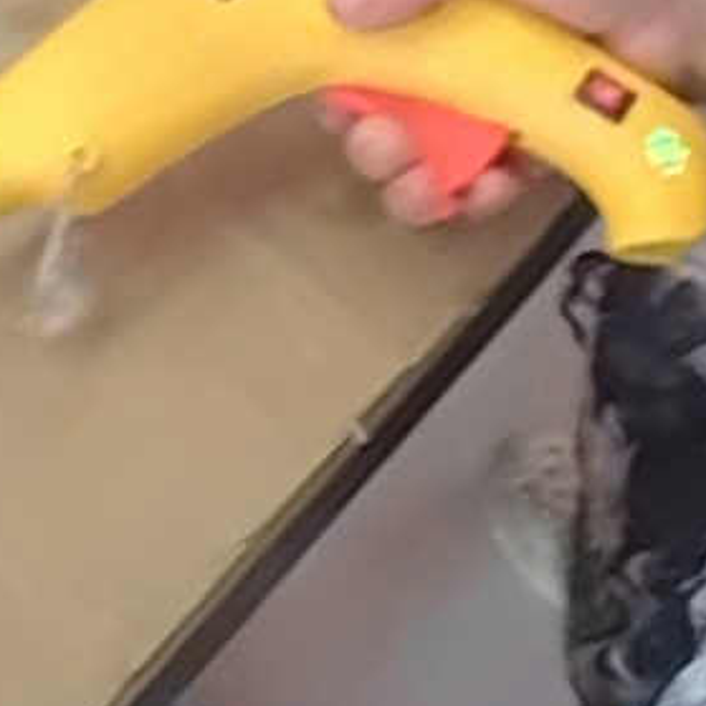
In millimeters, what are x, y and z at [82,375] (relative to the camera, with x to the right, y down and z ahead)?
(-75, 6, 429)

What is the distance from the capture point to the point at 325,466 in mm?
408

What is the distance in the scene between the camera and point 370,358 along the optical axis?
16.57 inches

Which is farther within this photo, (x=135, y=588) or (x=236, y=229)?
(x=236, y=229)

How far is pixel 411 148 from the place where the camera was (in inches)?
16.13

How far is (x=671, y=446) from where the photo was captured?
68.9 centimetres

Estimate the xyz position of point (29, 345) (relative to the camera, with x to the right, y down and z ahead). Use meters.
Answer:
(-0.091, -0.002, 0.433)

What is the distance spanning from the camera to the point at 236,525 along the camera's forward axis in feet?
1.306

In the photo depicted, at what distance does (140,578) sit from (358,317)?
0.304 ft

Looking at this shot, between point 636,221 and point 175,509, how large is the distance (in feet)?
0.466

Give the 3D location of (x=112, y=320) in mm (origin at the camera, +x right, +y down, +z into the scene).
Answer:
(-68, -9, 436)

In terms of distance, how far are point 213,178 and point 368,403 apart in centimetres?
9.0

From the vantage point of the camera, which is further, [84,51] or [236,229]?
[236,229]

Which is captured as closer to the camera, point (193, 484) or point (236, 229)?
point (193, 484)

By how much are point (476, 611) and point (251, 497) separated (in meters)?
0.781

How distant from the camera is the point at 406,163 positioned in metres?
0.408

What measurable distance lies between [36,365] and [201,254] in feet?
0.185

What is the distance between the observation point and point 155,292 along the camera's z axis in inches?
17.37

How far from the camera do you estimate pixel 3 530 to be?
1.340 feet

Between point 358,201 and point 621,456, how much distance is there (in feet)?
1.068

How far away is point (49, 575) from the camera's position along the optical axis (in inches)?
15.75
